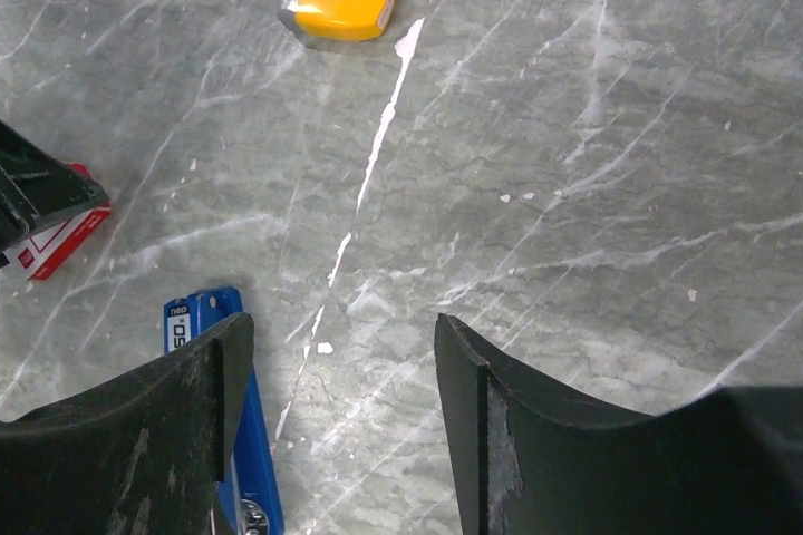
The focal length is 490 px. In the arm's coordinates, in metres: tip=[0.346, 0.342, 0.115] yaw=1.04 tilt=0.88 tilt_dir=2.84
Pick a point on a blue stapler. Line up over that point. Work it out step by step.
Blue stapler: pixel (249, 496)
Going straight down, the gripper lands at: (404, 297)
Gap right in the picture ≈ -0.087 m
Gap up in the picture ≈ -0.113 m
Picture right, in the arm's axes = (cos(yaw), sin(yaw)) = (cos(1.04), sin(1.04)) = (0.506, 0.862)
Picture up, in the arm's axes = (-sin(yaw), cos(yaw)) = (-0.862, 0.506)
Move = gap right * picture right + gap up * picture up = -0.087 * (0.506, 0.862) + (-0.113) * (-0.862, 0.506) = (0.053, -0.132) m
Target = tip + move = (0.346, 0.342) + (0.053, -0.132) = (0.399, 0.210) m
Distance to move = sqrt(0.053^2 + (-0.132)^2) = 0.142 m
Already lined up (within 0.02 m)? 0.142 >= 0.02, so no
